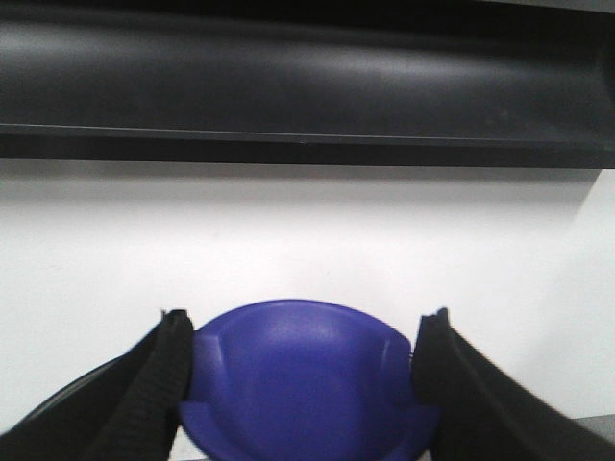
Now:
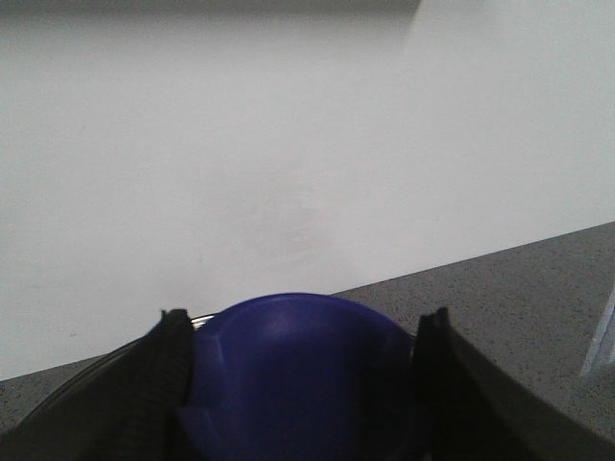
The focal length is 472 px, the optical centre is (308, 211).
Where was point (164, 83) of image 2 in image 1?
[387, 249]
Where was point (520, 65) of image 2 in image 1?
out of view
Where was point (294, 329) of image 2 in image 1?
moved
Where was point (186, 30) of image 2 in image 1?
[408, 215]
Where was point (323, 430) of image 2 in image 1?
moved
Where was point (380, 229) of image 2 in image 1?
[538, 375]
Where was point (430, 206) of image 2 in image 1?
[587, 361]
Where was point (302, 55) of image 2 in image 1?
[487, 233]
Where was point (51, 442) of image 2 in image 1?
on the gripper
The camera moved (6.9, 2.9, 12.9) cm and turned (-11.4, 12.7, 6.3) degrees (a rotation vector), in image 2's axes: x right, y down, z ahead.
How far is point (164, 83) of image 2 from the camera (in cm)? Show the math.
Same point in image 1: (387, 249)
Lens distortion: small
Without the rotation = (387, 249) rotated by (11.4, -12.7, -6.3) degrees = (280, 152)
Parallax in x = 280 - 164 = 116 px
Pixels from centre = 280 - 308 = -28 px
Depth = (focal length * move right - pixels from centre * move ahead) / parallax = (472 * 6.9 - (-28) * 12.9) / 116 = (3256.8 - (-361.2)) / 116 = 3618 / 116 = 31.2 cm
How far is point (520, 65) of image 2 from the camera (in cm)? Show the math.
Same point in image 1: out of view, so can't triangulate
Depth by eye ≈ 43.7 cm
